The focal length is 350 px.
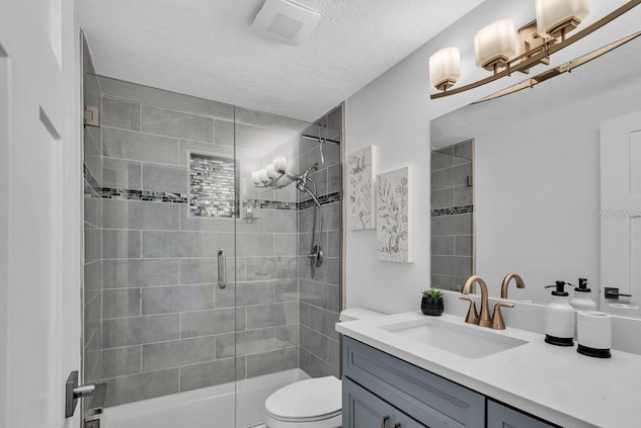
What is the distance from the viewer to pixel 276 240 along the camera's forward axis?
2644 mm

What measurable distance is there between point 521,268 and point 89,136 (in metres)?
2.32

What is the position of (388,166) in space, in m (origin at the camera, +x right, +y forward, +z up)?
(0.43, 2.25, 0.30)

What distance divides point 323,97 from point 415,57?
81cm

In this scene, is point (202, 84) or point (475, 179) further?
point (202, 84)

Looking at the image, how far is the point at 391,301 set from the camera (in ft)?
7.20

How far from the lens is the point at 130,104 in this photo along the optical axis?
231cm

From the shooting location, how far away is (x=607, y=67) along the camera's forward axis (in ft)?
4.13

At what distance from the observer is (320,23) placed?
182 cm

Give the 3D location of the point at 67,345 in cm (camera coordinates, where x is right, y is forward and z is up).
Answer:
(-56, 79, -29)

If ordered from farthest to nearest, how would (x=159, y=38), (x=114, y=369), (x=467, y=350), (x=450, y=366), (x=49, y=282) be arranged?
(x=114, y=369), (x=159, y=38), (x=467, y=350), (x=450, y=366), (x=49, y=282)

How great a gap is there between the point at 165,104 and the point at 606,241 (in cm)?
254

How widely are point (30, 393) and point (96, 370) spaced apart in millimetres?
2027

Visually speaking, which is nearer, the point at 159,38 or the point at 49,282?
the point at 49,282

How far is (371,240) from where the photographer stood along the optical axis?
242cm

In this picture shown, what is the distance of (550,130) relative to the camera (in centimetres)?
141

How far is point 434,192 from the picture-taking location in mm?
1894

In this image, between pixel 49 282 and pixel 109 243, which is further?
pixel 109 243

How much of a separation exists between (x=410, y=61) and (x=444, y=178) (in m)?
0.77

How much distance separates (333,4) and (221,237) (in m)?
1.63

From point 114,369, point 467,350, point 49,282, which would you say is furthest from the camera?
point 114,369

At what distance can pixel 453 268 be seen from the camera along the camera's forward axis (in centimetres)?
178

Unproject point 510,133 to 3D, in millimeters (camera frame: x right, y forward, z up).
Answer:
(837, 1554, 356)
